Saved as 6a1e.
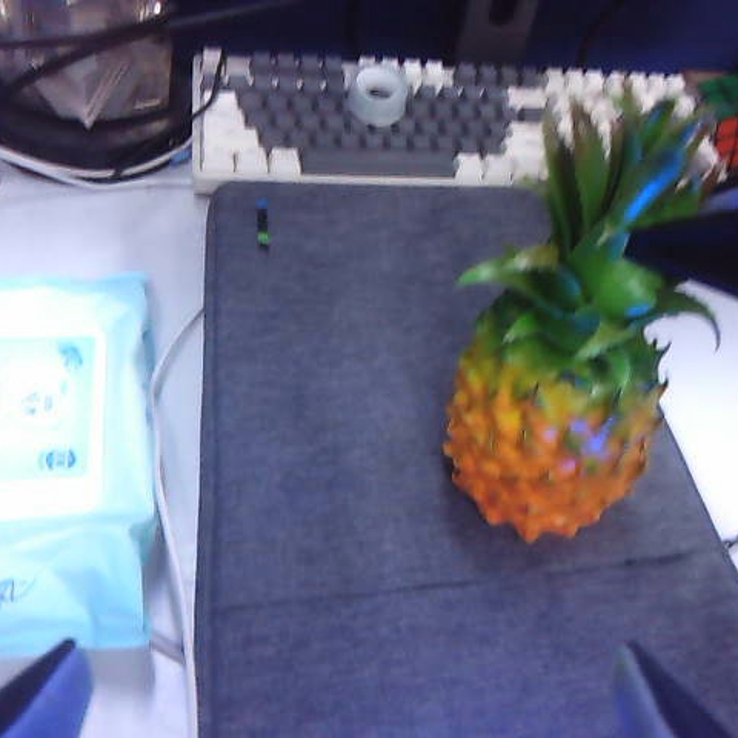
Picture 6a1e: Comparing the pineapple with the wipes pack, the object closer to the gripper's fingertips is the pineapple.
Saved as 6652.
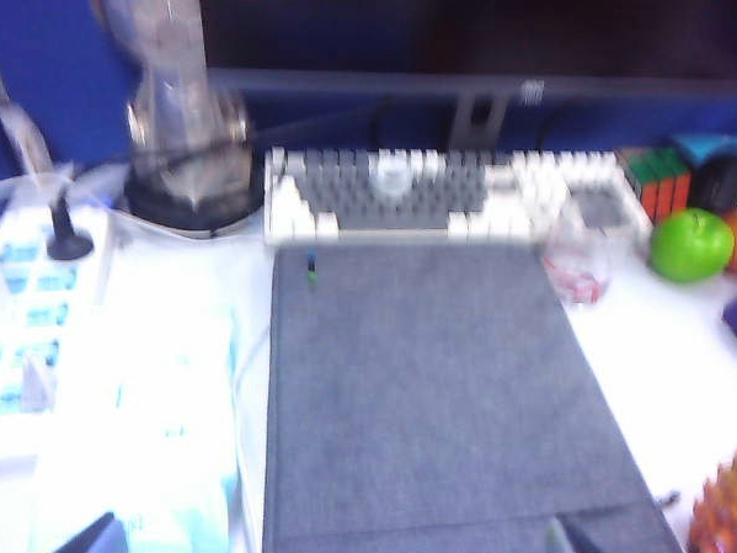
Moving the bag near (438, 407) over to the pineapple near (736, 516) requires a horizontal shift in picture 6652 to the right.
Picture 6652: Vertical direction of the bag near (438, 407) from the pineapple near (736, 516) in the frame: up
